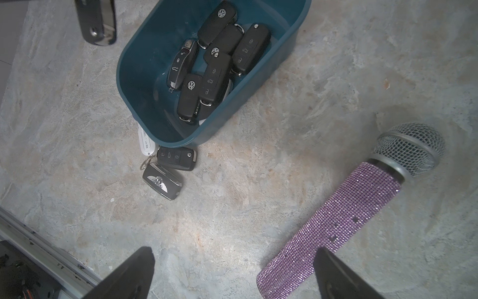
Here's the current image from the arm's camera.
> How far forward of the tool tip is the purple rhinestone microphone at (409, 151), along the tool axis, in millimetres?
Around 83 mm.
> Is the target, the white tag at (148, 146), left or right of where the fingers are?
Left.
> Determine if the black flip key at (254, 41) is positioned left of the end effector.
No.
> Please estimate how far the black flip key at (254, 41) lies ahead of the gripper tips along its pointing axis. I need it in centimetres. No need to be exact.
Around 22 cm.
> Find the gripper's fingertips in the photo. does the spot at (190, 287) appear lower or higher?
Lower.
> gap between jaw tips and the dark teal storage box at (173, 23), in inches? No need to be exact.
Around 12 in.
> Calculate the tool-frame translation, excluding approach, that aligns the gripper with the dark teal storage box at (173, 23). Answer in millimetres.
Left: 91 mm / up: 142 mm.
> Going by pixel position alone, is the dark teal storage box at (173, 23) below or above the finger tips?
Above.
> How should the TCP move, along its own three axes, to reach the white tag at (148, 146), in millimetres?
Left: 146 mm / down: 26 mm / forward: 199 mm.
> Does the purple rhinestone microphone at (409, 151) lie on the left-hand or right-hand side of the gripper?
Right.
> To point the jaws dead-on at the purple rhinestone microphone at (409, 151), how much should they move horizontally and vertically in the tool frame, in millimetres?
Right: 167 mm / up: 21 mm.
